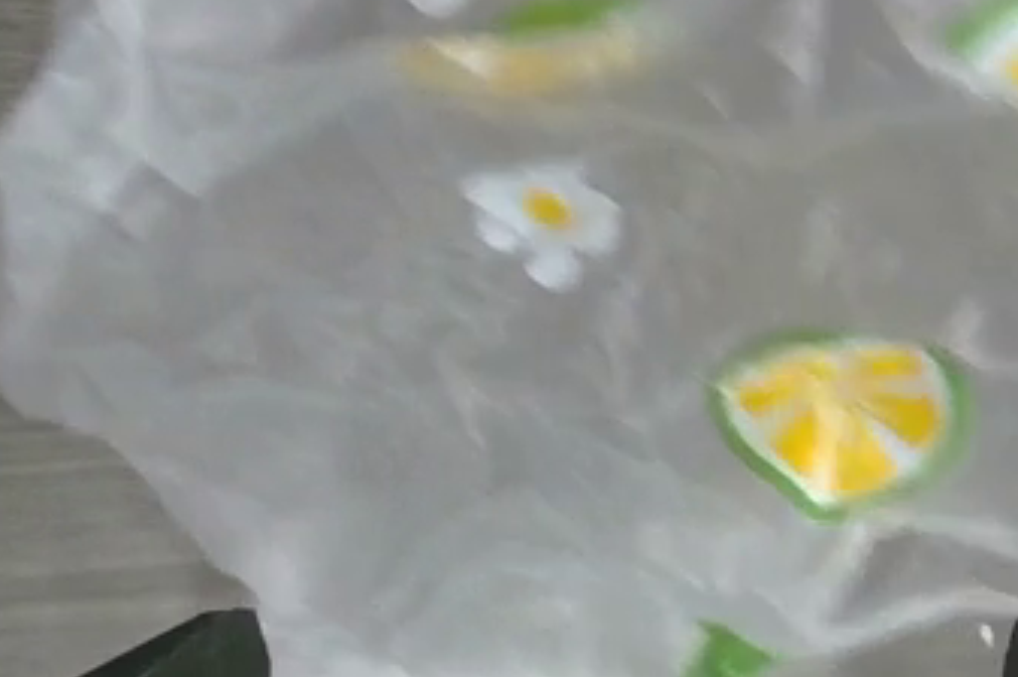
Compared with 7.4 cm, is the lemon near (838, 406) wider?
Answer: nope
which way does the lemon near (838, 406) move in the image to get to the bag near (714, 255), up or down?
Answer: up
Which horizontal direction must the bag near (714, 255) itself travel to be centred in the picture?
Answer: left
